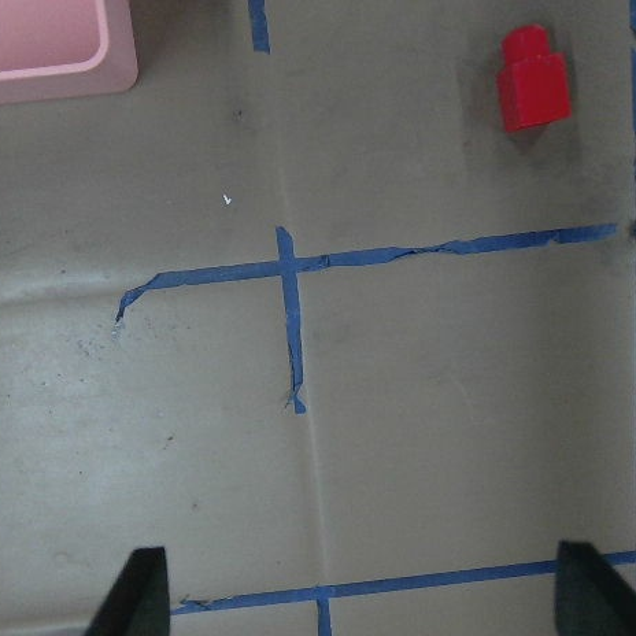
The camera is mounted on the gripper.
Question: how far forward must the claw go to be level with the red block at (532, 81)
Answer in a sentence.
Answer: The remaining forward travel before the fingers are even with the red block at (532, 81) is 23.5 centimeters.

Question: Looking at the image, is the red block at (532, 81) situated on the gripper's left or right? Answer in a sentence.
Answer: In the photo, the red block at (532, 81) is found to the right of the gripper.

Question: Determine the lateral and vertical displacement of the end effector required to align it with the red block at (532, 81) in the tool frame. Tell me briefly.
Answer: The gripper should go 11.7 centimeters right and 17.8 centimeters up.

